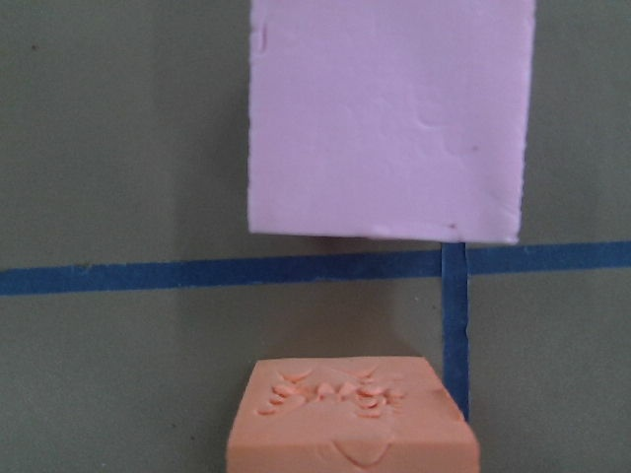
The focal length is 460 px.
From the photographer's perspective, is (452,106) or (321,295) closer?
(452,106)

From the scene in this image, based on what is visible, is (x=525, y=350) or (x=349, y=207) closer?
(x=349, y=207)

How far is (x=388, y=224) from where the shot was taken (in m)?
0.103

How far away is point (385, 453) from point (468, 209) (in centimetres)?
6.1

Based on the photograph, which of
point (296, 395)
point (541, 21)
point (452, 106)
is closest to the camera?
point (452, 106)

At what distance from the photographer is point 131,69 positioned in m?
0.156

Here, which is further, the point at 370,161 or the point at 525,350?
the point at 525,350

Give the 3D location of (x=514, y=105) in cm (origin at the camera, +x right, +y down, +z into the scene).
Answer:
(4.4, -2.9, 10.1)

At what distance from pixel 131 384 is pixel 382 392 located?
93 mm

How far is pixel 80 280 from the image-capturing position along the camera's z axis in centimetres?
16.4

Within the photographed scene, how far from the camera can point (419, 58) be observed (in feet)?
0.326

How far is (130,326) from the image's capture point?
16.6 cm

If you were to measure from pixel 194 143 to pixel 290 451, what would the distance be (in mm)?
104

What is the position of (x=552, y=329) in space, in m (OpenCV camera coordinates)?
(0.087, 0.033, 0.168)

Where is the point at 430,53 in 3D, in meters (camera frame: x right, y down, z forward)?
(0.025, -0.040, 0.099)

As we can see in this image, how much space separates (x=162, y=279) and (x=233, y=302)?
0.027 meters

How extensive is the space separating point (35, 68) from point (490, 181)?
152mm

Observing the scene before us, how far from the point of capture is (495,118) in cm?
10.1

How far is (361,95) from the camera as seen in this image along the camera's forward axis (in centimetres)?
10.0

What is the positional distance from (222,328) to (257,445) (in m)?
0.063

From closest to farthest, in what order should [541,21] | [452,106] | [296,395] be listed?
1. [452,106]
2. [296,395]
3. [541,21]

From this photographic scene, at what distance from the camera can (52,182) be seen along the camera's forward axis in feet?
0.526

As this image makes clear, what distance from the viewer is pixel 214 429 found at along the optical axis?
171 millimetres
